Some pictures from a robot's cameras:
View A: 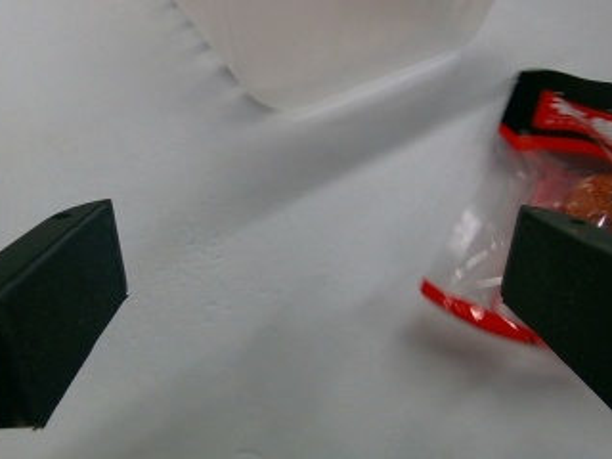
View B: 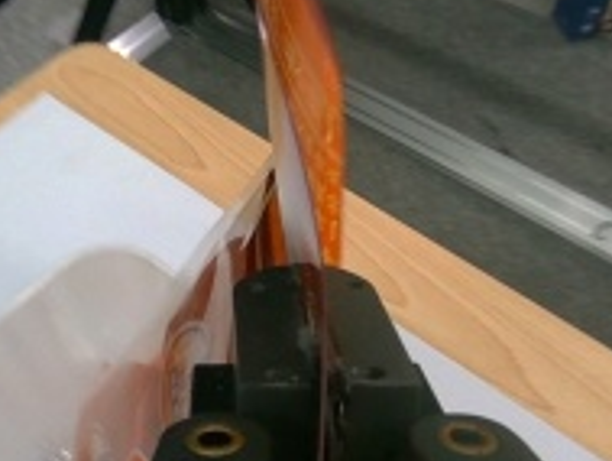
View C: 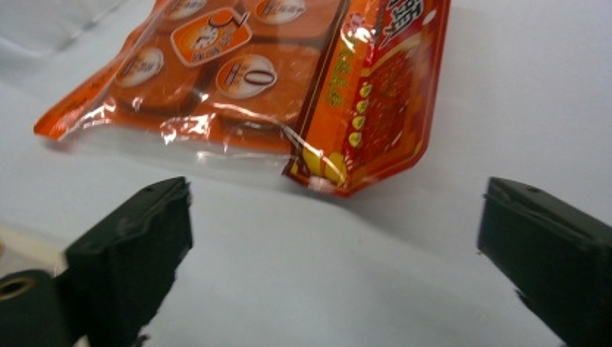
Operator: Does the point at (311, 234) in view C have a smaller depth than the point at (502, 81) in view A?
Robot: yes
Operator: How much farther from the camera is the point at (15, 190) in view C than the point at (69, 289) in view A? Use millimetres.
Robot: 130 mm
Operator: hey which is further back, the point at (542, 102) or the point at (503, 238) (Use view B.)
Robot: the point at (542, 102)
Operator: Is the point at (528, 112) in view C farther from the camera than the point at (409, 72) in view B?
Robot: no
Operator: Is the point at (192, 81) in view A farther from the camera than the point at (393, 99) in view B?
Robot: no
